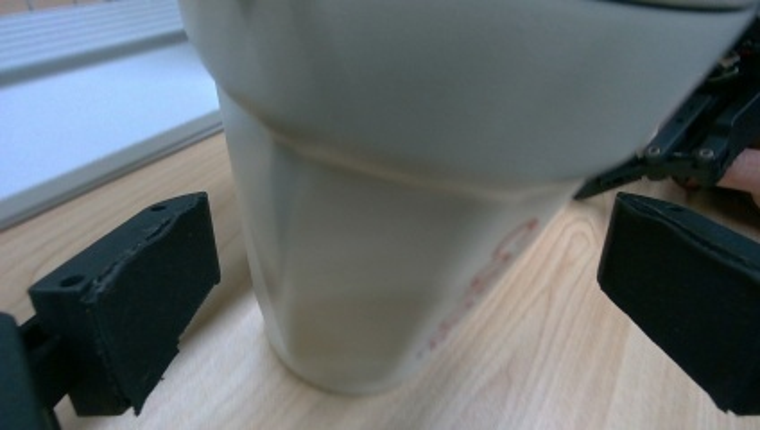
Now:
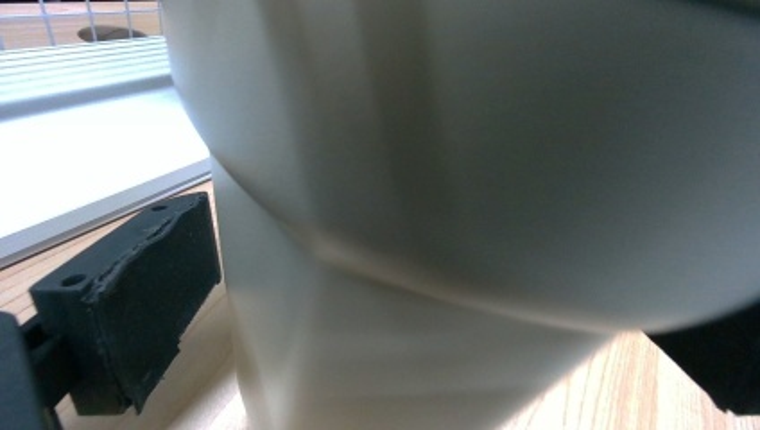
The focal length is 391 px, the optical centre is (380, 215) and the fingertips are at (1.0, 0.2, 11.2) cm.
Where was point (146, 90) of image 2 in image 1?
[138, 53]
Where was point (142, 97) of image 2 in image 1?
[135, 59]
